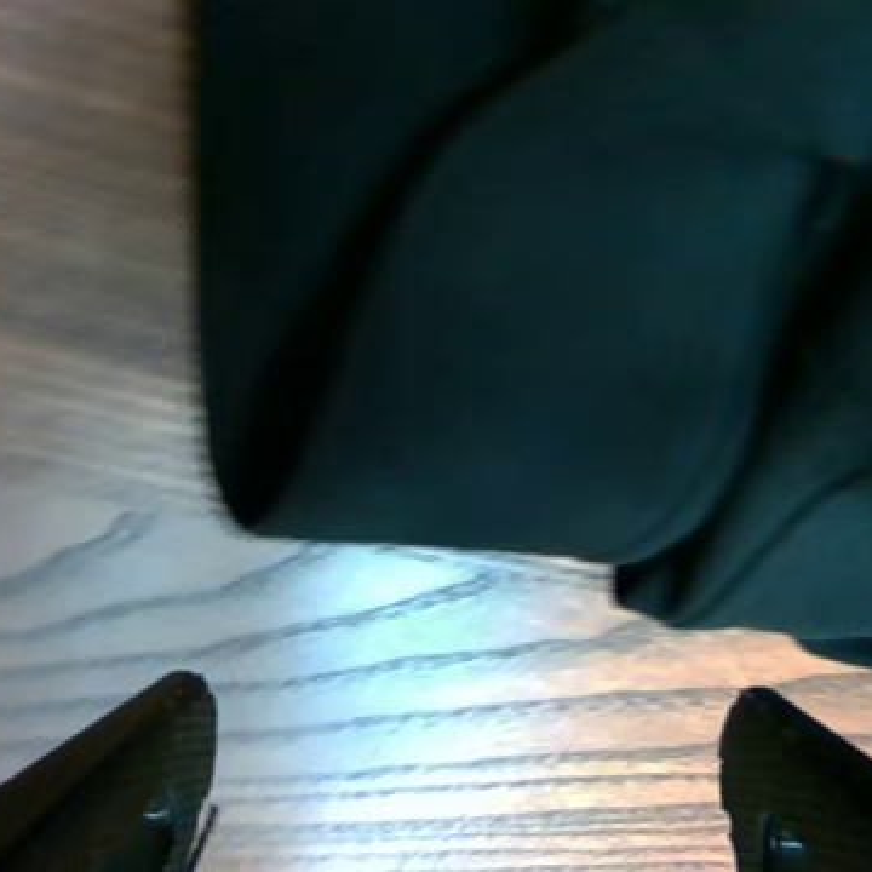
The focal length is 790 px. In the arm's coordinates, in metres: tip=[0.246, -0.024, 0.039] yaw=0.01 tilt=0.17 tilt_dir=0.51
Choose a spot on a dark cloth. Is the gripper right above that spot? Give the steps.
Dark cloth: pixel (727, 291)
Going straight down, the gripper lands at: (430, 524)
Gap right in the image ≈ 0.042 m
Gap up in the image ≈ 0.046 m
Image right, in the arm's axes = (cos(yaw), sin(yaw)) = (cos(0.01), sin(0.01)) = (1.000, 0.010)
Image up, in the arm's axes = (-sin(yaw), cos(yaw)) = (-0.010, 1.000)
Move = gap right × image right + gap up × image up = 0.042 × (1.000, 0.010) + 0.046 × (-0.010, 1.000) = (0.042, 0.046) m
Goal = tip + move = (0.246, -0.024) + (0.042, 0.046) = (0.288, 0.022) m
Distance to move = √(0.042² + 0.046²) = 0.062 m
Lined up (within 0.02 m)? 0.062 ≥ 0.02, so no
